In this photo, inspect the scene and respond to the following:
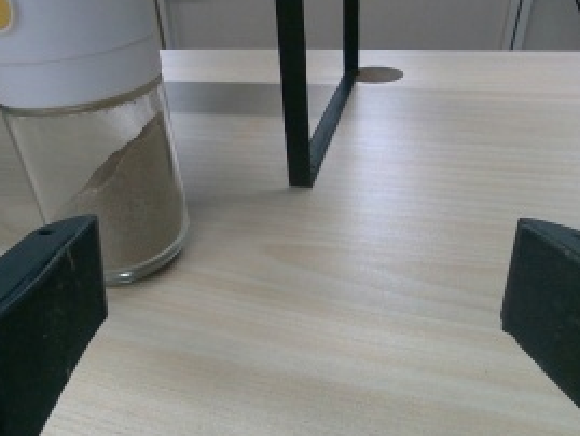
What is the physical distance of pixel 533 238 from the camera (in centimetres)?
9.2

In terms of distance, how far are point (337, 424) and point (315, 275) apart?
8.8 cm

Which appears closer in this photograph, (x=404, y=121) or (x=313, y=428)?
(x=313, y=428)

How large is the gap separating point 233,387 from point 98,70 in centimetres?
14.6

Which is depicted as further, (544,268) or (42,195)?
(42,195)

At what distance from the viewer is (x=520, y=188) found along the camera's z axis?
1.068 ft

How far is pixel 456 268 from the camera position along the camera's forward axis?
0.847 ft

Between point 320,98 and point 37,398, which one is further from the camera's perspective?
point 320,98

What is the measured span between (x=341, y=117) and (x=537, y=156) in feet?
0.540

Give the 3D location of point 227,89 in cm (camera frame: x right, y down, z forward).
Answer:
(-7.2, -14.6, 52.4)

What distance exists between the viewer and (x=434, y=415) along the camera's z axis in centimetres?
18.6

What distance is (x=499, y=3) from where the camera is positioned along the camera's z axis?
69.62 inches

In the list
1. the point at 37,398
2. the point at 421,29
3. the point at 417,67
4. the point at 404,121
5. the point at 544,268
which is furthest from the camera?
the point at 421,29

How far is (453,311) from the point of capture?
232 mm

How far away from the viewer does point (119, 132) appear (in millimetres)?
212

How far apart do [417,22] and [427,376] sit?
195.1 centimetres

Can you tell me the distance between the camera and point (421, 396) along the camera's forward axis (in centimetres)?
19.3

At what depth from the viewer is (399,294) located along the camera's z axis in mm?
243

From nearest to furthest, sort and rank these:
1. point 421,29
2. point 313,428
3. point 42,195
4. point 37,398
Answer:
point 37,398, point 313,428, point 42,195, point 421,29

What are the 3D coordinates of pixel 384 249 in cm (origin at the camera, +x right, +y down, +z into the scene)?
(5.4, 1.8, 27.4)

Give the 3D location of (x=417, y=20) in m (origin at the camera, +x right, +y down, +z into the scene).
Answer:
(0.507, -0.793, 1.893)

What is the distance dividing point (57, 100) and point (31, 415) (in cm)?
16.2

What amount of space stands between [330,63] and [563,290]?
0.541 m
